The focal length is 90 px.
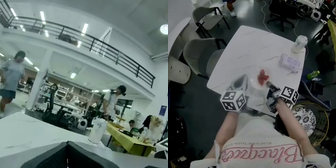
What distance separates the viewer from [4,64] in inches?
55.37

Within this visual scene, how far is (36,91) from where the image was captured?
8.725 feet

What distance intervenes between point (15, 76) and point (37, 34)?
7.512 feet

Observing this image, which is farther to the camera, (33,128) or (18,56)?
(18,56)

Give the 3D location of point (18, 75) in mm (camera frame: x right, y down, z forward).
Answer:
(-1441, -241, 1601)

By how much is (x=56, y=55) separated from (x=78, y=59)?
3.117 feet

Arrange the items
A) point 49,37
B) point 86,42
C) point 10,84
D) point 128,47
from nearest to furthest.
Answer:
point 10,84
point 49,37
point 86,42
point 128,47

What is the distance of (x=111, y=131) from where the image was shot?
4.793 ft

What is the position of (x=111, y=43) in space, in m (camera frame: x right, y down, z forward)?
(1.369, -1.949, 4.165)

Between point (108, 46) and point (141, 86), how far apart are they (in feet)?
7.966

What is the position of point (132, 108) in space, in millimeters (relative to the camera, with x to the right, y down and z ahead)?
(3221, 1456, 5331)

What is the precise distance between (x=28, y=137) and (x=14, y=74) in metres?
1.808

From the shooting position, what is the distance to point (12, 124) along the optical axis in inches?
13.06

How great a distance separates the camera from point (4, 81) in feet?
4.415

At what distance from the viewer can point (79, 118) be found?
3.053 meters

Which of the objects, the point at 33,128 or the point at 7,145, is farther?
the point at 33,128

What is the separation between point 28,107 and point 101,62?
3.215 metres

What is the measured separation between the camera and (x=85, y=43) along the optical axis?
381.6cm

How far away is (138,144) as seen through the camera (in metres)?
1.008

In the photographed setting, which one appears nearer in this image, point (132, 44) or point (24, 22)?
point (24, 22)

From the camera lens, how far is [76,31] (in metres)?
3.592

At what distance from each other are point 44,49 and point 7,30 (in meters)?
1.950

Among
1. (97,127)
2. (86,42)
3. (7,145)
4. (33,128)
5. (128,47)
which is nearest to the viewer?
(7,145)
